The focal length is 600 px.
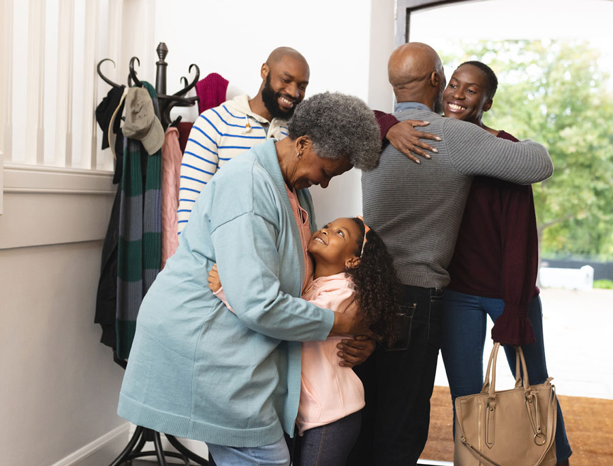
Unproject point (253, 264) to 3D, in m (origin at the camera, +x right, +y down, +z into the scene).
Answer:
(-0.11, 0.06, 1.23)

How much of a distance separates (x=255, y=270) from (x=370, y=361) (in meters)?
0.82

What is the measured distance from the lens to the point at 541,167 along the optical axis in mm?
1721

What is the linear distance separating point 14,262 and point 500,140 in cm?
164

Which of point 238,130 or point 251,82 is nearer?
point 238,130

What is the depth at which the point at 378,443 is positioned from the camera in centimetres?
187

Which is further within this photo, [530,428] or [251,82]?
[251,82]

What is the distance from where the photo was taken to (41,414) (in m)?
2.27

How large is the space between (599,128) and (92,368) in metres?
8.20

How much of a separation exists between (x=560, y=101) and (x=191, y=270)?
8461 mm

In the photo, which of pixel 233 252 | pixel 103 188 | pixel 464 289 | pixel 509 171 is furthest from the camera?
pixel 103 188

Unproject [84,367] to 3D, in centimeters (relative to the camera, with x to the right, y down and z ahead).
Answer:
(-93, 56, 253)

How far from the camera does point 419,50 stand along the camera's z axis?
6.05 ft

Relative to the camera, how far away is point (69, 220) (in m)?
2.37

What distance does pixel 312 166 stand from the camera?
1.40 meters

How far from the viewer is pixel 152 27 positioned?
2801 millimetres

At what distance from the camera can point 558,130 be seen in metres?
8.74

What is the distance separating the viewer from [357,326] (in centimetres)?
144

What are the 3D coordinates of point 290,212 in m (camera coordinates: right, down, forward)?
(-0.04, -0.05, 1.40)

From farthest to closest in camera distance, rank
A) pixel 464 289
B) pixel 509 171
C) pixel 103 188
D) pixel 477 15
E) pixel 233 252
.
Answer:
pixel 477 15 > pixel 103 188 > pixel 464 289 > pixel 509 171 > pixel 233 252

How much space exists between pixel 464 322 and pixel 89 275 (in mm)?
1528

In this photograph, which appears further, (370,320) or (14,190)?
(14,190)

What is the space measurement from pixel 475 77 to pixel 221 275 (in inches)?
48.1
